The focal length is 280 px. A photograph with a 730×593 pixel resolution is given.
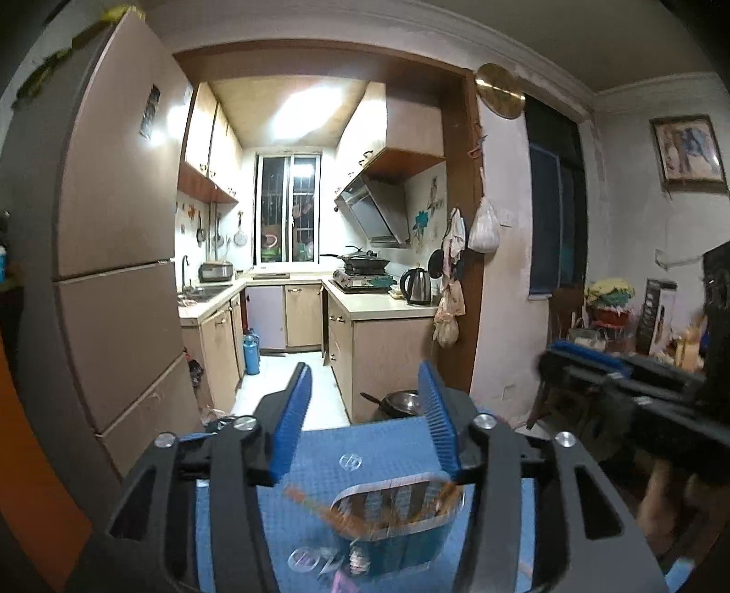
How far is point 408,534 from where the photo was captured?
0.211 m

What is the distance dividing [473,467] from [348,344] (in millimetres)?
1522

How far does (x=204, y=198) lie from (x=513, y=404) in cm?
316.2

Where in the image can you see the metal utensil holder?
[397, 526]

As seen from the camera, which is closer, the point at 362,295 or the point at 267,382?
the point at 362,295

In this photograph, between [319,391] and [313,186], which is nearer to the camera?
[319,391]

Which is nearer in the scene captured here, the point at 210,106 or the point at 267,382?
the point at 210,106

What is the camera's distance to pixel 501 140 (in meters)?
1.181

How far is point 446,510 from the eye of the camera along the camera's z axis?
9.39 inches

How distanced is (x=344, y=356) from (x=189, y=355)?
933 mm

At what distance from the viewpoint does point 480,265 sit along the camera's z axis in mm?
1254

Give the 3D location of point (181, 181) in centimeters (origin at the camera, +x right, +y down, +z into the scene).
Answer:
(-134.9, -85.3, 163.8)

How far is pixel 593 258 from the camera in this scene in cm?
161.3

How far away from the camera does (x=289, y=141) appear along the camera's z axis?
2.721 meters

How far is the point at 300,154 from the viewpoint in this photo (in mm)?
2968

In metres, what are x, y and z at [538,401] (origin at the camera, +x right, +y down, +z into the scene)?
(1.144, 0.685, 1.515)

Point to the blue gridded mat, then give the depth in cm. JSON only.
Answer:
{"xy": [365, 450], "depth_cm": 52.0}

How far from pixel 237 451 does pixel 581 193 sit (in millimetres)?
2377

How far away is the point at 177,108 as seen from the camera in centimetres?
64.8
